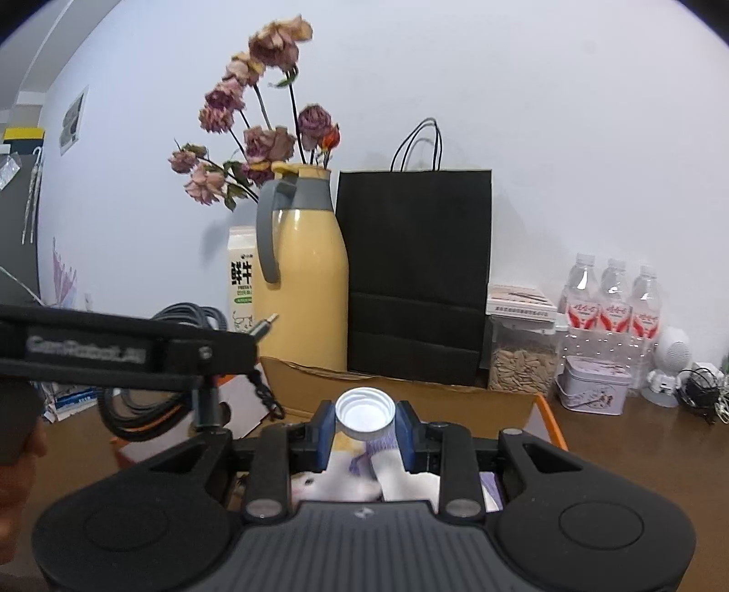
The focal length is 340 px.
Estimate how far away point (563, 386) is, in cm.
43.6
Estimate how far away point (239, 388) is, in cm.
35.1
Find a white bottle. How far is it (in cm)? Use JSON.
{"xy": [613, 317], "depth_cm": 43.6}
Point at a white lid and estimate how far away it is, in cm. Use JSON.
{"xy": [365, 410], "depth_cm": 14.8}
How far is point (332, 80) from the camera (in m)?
0.567
